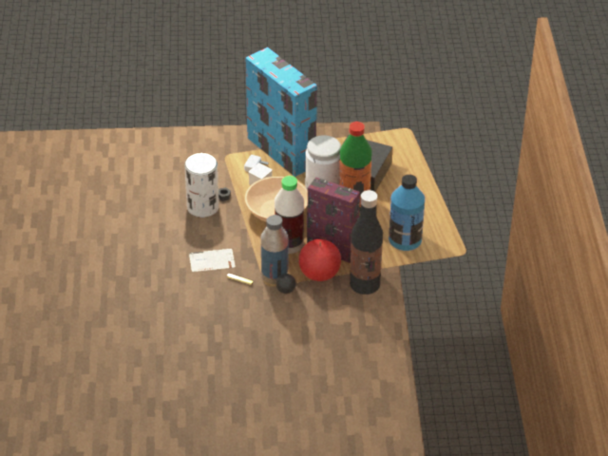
6 m — is the can at [201, 185] closer than that to the camera?

Yes

Need depth of pixel [419, 194] from the camera. Reply in plain English.

Pixel [419, 194] lies at roughly 3.19 m from the camera.

The bottle at [355, 161] is how far from the can at [201, 185]? Reply in plain English.

distance from the can at [201, 185] to the bottle at [355, 161] is roughly 0.31 m

Find the depth of pixel [322, 110]. Reply in plain English.

Pixel [322, 110] appears at a camera distance of 4.57 m.

